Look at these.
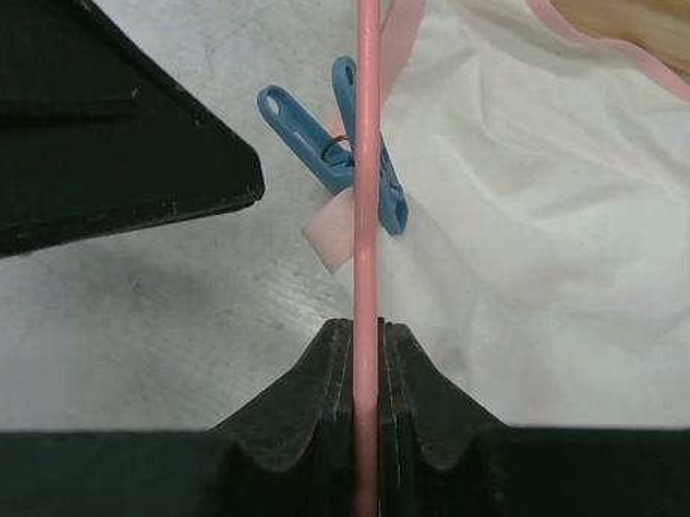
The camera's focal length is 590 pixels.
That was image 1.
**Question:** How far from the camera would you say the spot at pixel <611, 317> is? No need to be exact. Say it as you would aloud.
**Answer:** Twenty-five centimetres.

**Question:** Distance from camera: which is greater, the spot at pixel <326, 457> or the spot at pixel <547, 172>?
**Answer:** The spot at pixel <547, 172>.

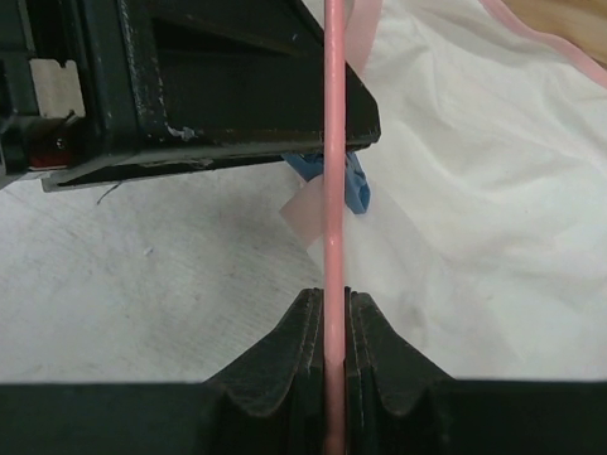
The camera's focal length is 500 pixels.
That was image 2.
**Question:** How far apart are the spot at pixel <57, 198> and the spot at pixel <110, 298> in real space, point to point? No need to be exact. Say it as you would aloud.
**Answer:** Seven centimetres.

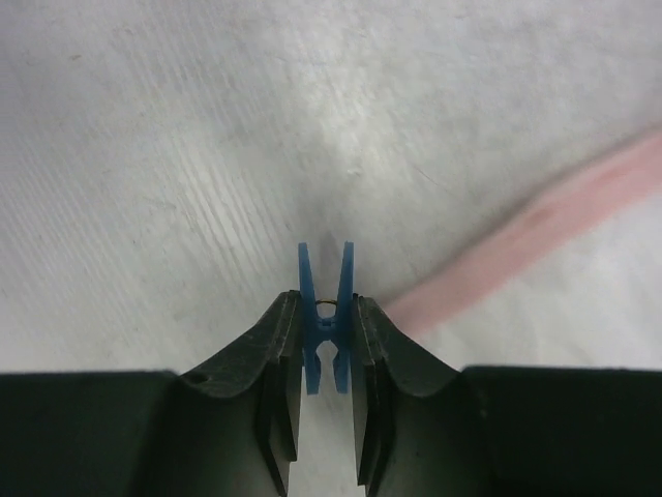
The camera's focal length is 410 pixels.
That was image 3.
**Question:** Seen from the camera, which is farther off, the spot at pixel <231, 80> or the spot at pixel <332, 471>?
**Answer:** The spot at pixel <332, 471>.

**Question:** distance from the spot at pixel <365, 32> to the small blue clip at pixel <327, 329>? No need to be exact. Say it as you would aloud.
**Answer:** Eleven centimetres.

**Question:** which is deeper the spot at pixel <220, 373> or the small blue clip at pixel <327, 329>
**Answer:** The small blue clip at pixel <327, 329>.

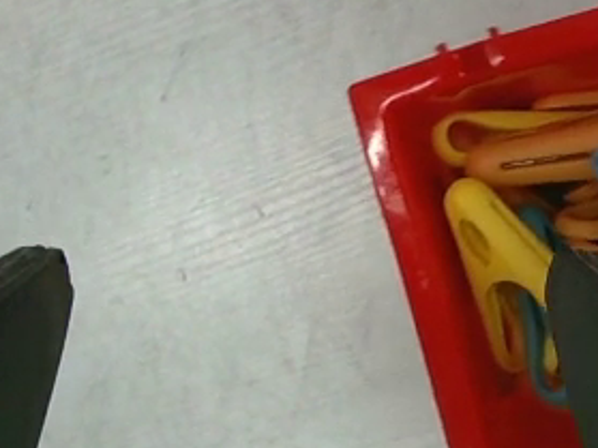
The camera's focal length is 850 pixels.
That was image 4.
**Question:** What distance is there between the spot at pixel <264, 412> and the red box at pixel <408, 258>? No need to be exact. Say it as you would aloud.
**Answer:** Twelve centimetres.

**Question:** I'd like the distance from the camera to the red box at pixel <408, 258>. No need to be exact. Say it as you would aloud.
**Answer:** Twenty-two centimetres.

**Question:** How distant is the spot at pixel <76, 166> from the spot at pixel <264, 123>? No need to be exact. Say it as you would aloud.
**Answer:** Eight centimetres.

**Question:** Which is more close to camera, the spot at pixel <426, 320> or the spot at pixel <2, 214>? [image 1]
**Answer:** The spot at pixel <2, 214>.

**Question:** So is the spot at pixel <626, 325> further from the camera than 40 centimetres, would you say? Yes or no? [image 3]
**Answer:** No.

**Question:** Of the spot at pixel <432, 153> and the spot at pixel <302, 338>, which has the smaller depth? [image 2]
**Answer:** The spot at pixel <302, 338>.

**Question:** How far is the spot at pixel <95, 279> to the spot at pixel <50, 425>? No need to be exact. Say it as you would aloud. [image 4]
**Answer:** Six centimetres.

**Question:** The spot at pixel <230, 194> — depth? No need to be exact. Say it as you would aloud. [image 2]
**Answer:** Twenty-seven centimetres.

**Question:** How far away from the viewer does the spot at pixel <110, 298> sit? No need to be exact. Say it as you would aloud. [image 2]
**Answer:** Twenty-six centimetres.

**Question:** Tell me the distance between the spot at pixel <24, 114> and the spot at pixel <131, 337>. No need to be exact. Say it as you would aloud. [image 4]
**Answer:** Ten centimetres.

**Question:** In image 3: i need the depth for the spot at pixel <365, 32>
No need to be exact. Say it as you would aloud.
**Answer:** Fifteen centimetres.

